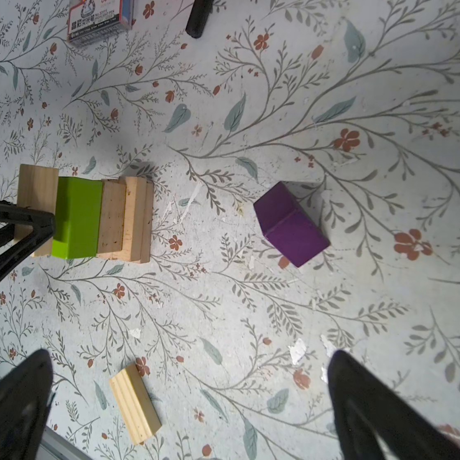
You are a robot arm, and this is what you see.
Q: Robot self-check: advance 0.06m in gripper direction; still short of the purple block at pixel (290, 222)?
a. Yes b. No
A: a.
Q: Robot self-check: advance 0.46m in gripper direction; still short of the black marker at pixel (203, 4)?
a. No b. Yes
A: a.
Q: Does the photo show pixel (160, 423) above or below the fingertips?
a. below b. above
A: a.
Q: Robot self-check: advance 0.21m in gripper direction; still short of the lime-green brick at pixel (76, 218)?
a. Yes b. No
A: b.
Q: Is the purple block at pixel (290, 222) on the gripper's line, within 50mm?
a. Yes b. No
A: b.
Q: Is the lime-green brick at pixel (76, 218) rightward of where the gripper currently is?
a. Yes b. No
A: b.
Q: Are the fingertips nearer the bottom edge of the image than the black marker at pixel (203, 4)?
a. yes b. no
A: a.
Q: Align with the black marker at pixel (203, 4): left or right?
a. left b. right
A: b.
